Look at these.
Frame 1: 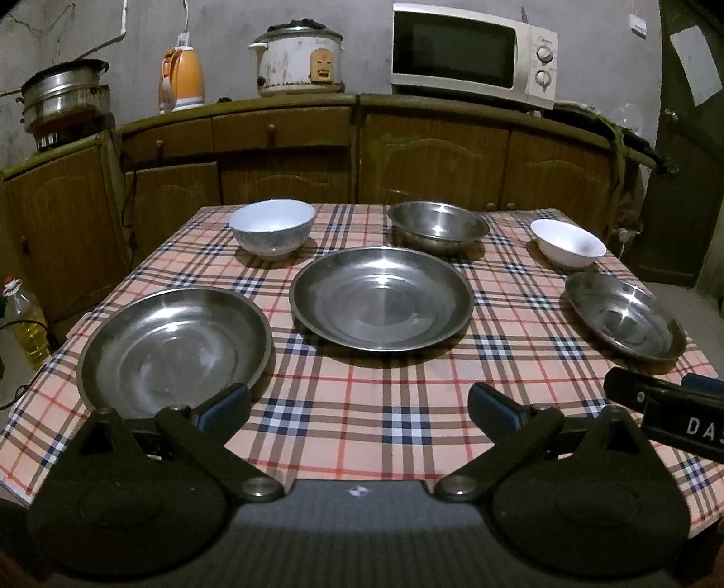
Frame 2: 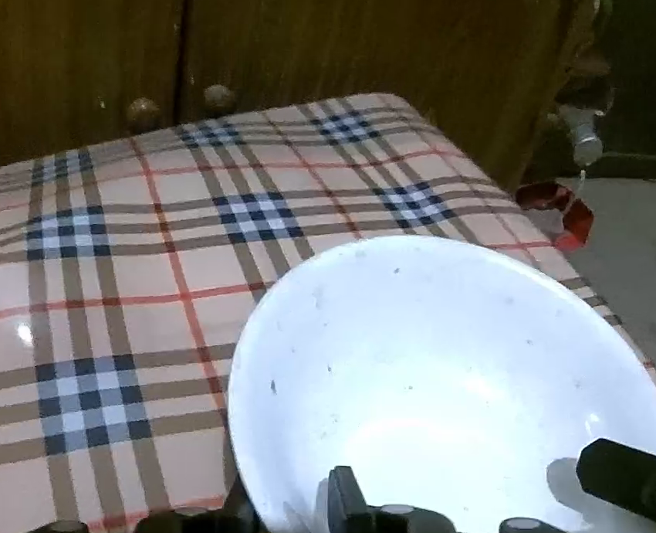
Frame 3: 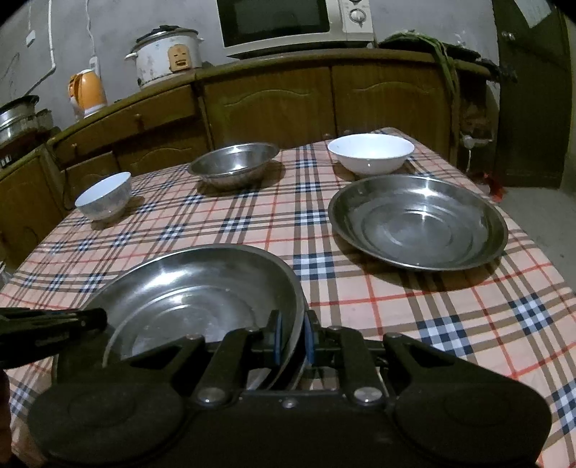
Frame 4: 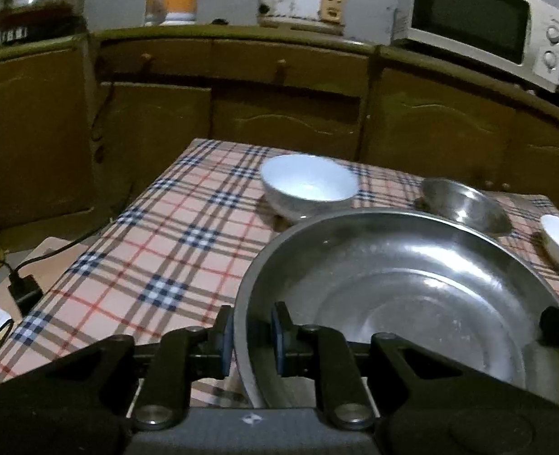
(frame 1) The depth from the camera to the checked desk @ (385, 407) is 27.9 centimeters.
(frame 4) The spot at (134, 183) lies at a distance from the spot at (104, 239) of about 67.5 centimeters.
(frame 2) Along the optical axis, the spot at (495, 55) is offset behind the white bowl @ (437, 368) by 31.9 centimeters.
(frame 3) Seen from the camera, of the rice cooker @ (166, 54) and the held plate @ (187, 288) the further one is the rice cooker.
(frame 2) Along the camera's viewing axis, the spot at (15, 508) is 16.5 centimeters out.
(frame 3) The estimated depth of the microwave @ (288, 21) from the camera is 56.9 centimeters.
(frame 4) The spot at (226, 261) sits 36.9 centimeters from the camera.
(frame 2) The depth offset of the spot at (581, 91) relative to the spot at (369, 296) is 58.0 centimeters.
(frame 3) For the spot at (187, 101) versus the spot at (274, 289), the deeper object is the spot at (187, 101).
